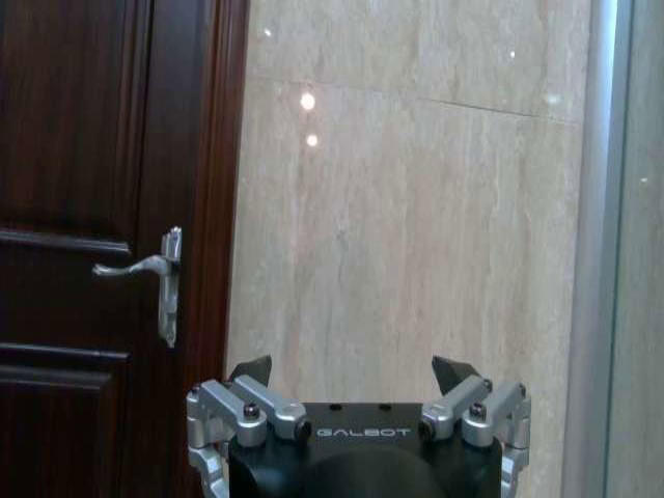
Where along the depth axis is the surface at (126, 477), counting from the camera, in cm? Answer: 56.3 cm
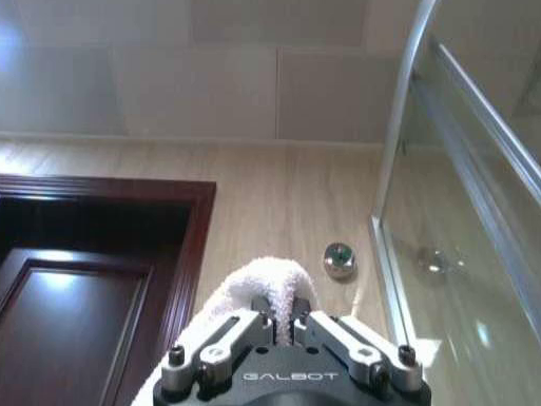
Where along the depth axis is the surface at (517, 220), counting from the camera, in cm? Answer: 47.1 cm
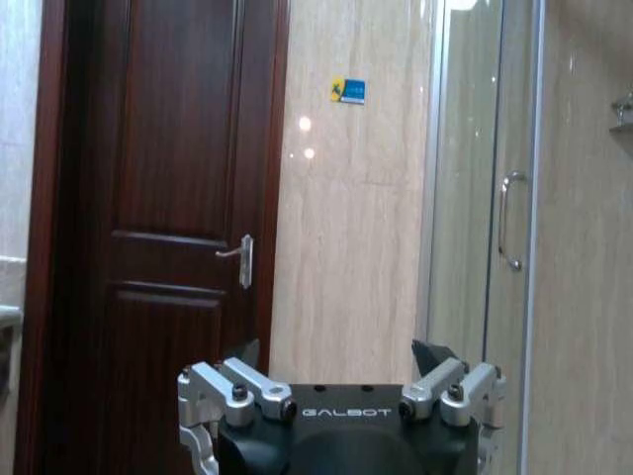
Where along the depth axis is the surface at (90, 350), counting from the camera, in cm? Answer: 116.8 cm
